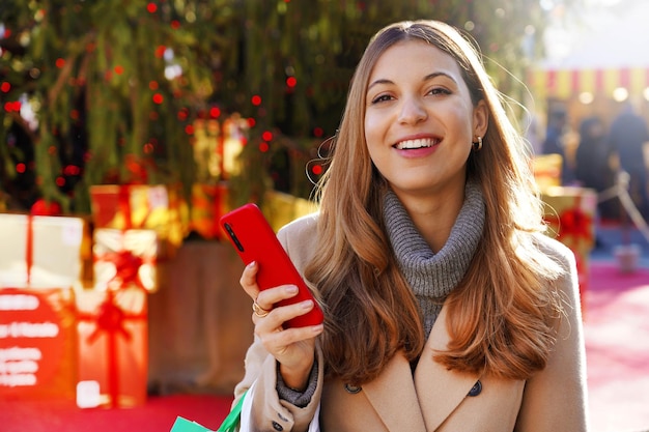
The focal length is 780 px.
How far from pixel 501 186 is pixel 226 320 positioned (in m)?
3.07

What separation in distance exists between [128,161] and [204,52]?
99 centimetres

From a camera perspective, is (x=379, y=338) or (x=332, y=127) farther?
(x=332, y=127)

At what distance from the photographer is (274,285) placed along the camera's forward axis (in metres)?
1.59

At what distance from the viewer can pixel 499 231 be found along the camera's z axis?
195cm

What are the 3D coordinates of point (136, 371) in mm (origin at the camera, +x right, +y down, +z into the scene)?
(-1084, 896, 4469)

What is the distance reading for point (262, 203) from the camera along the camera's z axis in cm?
437

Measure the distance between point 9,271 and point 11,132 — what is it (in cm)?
106

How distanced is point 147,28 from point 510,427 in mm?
2811

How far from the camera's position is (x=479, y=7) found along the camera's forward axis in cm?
432

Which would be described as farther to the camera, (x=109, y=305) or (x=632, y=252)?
(x=632, y=252)

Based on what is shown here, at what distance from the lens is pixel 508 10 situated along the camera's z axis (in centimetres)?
441

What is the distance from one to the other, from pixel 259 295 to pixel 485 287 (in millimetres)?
612

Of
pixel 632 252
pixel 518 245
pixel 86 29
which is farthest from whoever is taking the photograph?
pixel 632 252

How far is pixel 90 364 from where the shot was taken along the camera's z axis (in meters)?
4.43

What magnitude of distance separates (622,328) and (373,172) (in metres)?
5.13

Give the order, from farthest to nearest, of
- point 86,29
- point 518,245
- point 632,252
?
point 632,252 → point 86,29 → point 518,245

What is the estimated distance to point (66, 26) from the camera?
422cm

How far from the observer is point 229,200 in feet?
14.8

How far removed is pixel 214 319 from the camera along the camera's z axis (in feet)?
15.7

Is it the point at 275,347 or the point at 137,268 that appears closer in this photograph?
the point at 275,347

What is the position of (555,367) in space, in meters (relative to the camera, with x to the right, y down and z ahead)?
(0.55, 0.36, 1.86)

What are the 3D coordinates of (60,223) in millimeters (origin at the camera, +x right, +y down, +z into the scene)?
(-1479, 41, 4348)
